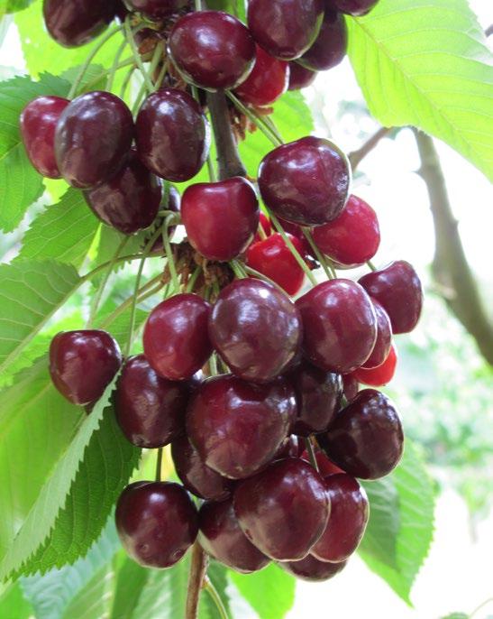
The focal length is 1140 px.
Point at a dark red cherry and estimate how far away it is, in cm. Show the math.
Position in the image: (239, 423)
Edges: (192, 444), (294, 398)
Size in pixels = √((294 − 192)² + (444 − 398)²) = 112 px
Actual size ≈ 2.7 cm
Depth = focal length × actual size / size in pixels = 1140 × 2.7 / 112 = 27.5 cm
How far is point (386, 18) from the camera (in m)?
0.363
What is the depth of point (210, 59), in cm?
29.6
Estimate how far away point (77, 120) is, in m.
0.295
